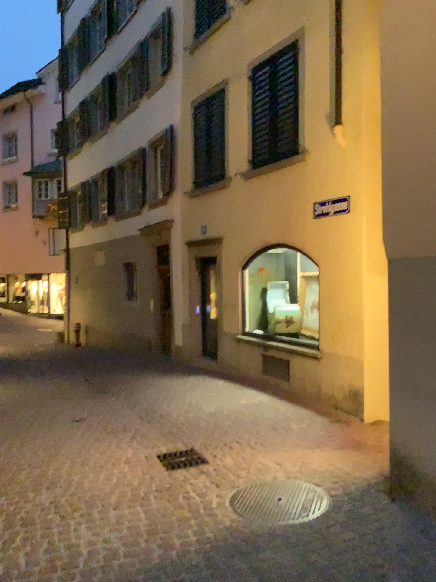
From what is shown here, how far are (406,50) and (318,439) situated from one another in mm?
3542

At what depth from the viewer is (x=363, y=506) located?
3.29 metres

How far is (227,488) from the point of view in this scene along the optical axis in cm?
375

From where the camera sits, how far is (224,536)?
3.00 m

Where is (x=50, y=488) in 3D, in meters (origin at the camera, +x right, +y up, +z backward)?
(-1.32, -1.61, -3.80)

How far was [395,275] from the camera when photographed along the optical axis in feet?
10.9

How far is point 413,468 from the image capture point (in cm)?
309

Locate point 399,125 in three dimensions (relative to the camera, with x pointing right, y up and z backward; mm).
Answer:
(1212, 1058, -3191)

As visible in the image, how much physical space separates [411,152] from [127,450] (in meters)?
3.69

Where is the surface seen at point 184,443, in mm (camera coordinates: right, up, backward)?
(-341, -1631, -4949)

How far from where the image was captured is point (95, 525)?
317cm

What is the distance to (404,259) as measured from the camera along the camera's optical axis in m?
3.30

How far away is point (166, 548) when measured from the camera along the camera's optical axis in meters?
2.87

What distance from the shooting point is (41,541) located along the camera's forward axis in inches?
117
